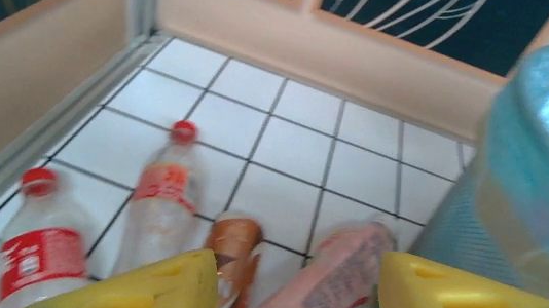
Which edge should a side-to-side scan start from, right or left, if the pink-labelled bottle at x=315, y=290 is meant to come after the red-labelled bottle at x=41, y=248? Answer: Left
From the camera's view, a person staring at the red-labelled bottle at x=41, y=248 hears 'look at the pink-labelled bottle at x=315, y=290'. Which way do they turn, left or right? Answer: Right
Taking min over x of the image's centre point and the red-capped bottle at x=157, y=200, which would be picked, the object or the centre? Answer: The object
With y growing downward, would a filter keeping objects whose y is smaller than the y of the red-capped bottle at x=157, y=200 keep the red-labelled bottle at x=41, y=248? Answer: No
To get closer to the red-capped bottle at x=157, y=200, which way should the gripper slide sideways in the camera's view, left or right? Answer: Left
